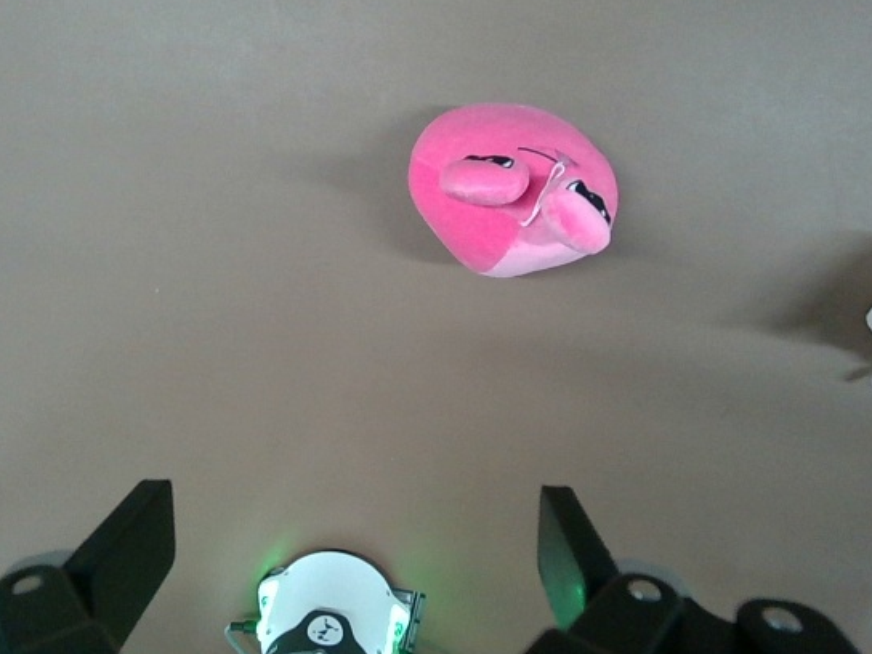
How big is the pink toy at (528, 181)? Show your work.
True size: about 16.5 cm
Edges: (419, 208), (608, 163)
Size in the image = sqrt((608 - 419)^2 + (208 - 163)^2) = 194 px
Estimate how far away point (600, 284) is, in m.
0.638
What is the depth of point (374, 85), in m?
0.611
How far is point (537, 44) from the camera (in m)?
0.590
